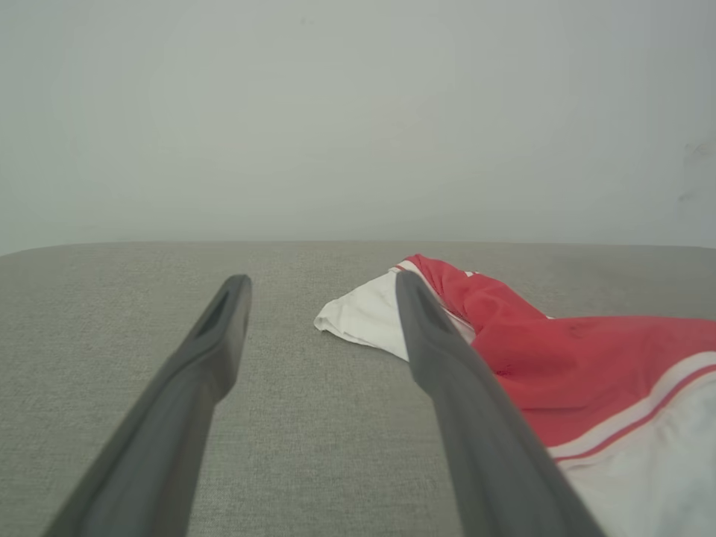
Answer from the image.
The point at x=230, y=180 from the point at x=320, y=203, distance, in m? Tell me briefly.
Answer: Between the point at x=230, y=180 and the point at x=320, y=203, the distance is 0.154 meters.
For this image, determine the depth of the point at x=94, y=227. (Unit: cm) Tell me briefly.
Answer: From the viewpoint of this photo, the point at x=94, y=227 is 60.0 centimeters away.
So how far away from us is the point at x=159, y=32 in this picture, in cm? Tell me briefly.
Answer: The point at x=159, y=32 has a depth from the camera of 47.1 centimeters.
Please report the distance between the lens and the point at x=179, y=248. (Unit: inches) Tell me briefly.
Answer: The camera sees the point at x=179, y=248 at a depth of 17.3 inches.
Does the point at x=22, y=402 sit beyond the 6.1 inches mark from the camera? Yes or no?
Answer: Yes.
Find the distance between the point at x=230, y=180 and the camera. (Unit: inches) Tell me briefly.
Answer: The point at x=230, y=180 lies at roughly 23.1 inches from the camera.
